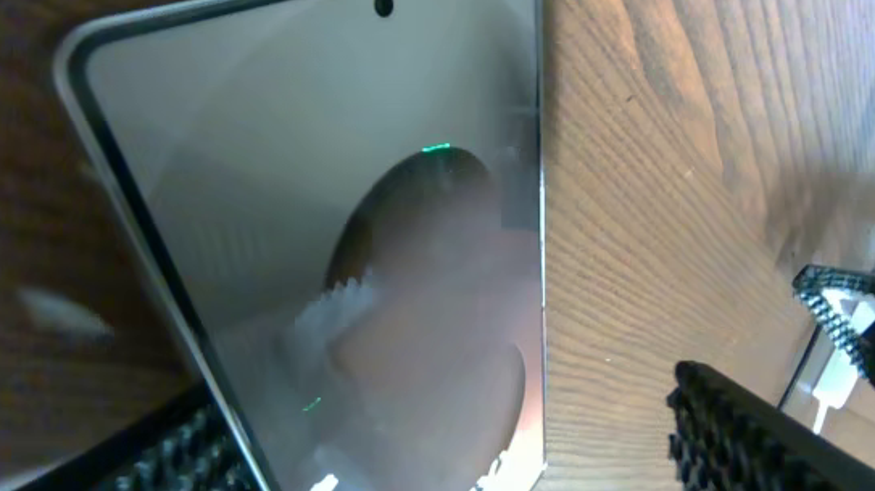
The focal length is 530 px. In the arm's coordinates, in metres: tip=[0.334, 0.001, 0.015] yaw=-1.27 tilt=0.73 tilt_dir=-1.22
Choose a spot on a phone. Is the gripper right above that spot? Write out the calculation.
Phone: at (305, 110)
Spot straight below the gripper: (418, 343)
Offset right in the picture: about -0.018 m
Offset up in the picture: about 0.052 m
Picture right, in the arm's axes = (cos(yaw), sin(yaw)) = (cos(-1.27), sin(-1.27)) = (0.296, -0.955)
Picture up, in the arm's axes = (-sin(yaw), cos(yaw)) = (0.955, 0.296)
Move = offset right * picture right + offset up * picture up = -0.018 * (0.296, -0.955) + 0.052 * (0.955, 0.296) = (0.044, 0.033) m
Target = tip + move = (0.334, 0.001) + (0.044, 0.033) = (0.378, 0.034) m
Distance to move = sqrt(0.044^2 + 0.033^2) = 0.055 m
Lined up (within 0.02 m)? 0.055 >= 0.02, so no
